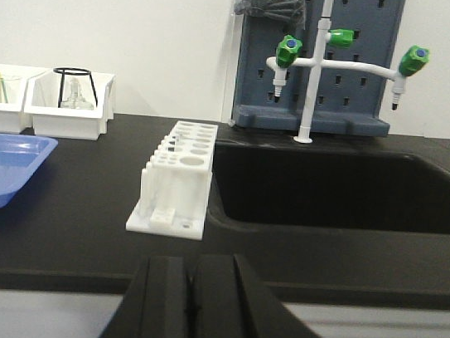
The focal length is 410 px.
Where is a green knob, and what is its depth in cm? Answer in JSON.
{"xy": [416, 56], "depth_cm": 75.7}
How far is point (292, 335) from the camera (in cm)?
8.2
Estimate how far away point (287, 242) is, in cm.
53.2
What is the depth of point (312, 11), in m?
1.019
